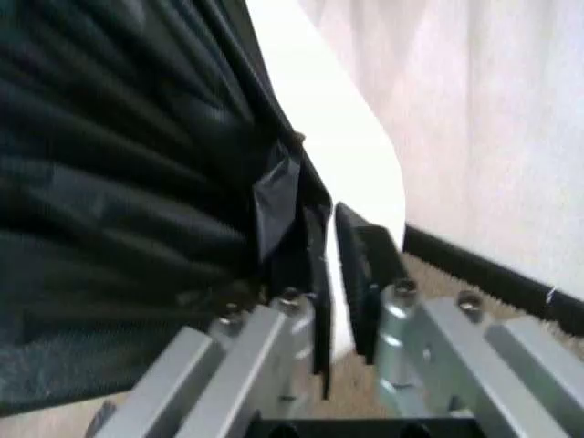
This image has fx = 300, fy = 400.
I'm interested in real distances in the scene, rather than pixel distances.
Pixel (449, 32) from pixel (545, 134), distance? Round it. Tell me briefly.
Close to 14 cm.
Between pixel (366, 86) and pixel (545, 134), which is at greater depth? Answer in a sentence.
The more distant is pixel (366, 86).
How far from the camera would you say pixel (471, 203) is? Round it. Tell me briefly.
Somewhere near 43 cm.
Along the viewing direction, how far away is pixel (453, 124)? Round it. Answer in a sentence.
The camera is 39 cm from pixel (453, 124).
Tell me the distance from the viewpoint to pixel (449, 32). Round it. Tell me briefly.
Depth: 34 cm.
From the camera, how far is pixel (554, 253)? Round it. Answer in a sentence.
That's 39 cm.
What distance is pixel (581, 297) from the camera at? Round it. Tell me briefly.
39 cm from the camera.
